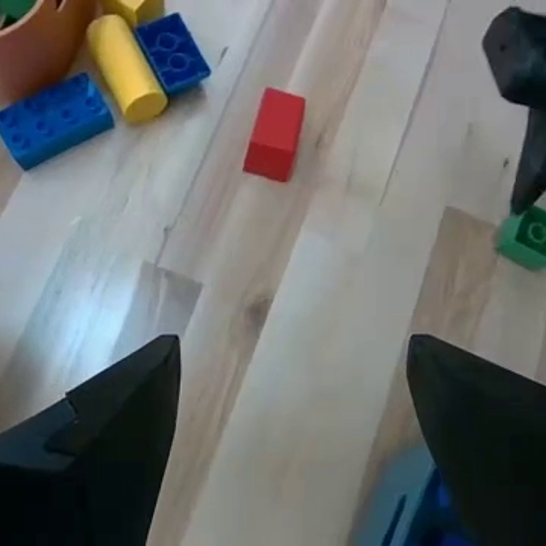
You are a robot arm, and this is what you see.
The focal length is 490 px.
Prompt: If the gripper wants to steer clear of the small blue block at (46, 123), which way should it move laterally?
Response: right

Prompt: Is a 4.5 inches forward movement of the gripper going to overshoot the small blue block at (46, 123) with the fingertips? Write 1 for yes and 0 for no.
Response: 0

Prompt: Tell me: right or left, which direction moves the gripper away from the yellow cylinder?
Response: right

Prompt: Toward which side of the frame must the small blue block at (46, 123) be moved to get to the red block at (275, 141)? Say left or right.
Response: right

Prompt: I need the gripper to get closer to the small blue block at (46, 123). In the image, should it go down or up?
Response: up

